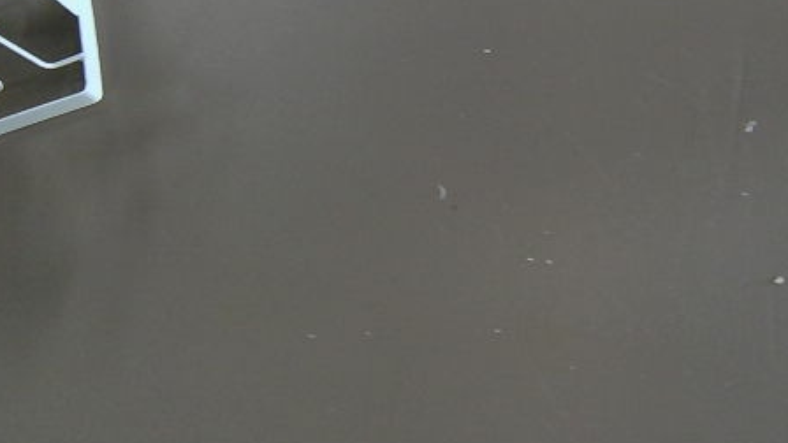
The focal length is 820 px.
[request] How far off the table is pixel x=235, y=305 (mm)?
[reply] 0
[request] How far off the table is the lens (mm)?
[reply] 417
